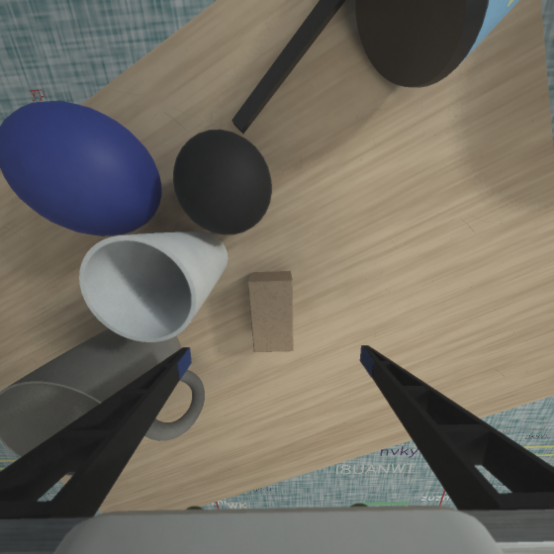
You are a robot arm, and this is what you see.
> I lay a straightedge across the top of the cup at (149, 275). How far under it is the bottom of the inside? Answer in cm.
7.4 cm.
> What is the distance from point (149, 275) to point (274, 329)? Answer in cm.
9.4 cm.
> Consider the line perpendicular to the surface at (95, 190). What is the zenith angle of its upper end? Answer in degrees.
38°.
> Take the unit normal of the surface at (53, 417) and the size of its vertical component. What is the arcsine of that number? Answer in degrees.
3°.
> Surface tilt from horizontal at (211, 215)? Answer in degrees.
36°.
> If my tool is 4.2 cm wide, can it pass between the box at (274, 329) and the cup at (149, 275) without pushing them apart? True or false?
False.
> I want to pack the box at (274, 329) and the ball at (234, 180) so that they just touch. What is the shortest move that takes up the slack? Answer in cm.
3.5 cm.
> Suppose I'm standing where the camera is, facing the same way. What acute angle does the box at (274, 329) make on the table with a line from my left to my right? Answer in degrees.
88°.
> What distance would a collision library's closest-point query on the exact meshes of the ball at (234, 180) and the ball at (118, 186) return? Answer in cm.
1.3 cm.
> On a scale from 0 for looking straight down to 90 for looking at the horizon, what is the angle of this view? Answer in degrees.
18°.
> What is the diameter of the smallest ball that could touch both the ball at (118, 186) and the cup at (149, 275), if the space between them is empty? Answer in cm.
1.4 cm.
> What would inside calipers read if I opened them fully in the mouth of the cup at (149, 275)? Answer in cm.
4.7 cm.
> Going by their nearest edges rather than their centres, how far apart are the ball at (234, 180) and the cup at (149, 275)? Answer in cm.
0.6 cm.
